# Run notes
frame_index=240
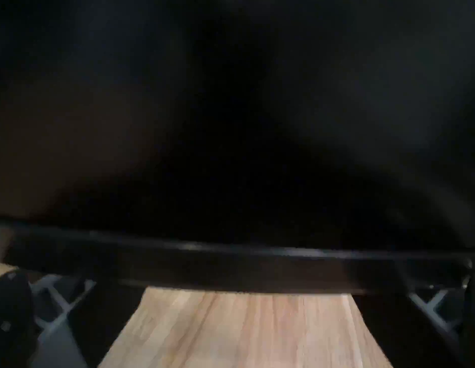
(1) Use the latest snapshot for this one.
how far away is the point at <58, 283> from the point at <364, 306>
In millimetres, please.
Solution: 98
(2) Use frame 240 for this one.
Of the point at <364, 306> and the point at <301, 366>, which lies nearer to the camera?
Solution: point at <364, 306>
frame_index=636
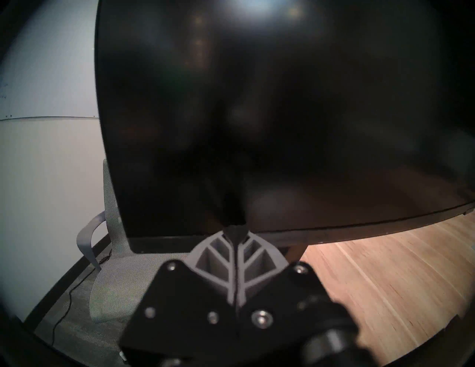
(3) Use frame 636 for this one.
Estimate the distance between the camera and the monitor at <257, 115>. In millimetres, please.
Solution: 96
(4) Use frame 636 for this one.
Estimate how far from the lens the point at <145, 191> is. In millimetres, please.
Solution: 105
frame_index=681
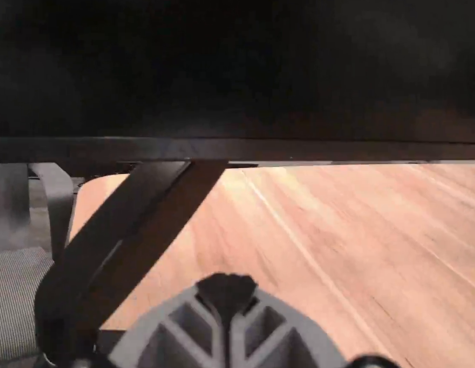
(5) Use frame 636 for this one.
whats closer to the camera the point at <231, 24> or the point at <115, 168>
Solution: point at <231, 24>
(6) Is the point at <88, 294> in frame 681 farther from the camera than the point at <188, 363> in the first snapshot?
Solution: yes
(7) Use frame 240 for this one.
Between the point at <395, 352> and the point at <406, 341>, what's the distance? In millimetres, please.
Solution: 7
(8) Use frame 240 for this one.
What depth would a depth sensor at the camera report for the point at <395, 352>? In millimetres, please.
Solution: 62
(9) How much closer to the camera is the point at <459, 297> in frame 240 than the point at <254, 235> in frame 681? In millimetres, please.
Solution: 548
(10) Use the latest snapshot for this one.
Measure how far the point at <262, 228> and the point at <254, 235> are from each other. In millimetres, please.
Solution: 28
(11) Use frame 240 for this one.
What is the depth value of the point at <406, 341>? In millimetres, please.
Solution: 58
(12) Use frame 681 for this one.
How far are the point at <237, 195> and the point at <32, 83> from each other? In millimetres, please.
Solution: 567
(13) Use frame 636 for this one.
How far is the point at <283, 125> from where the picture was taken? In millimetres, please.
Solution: 99
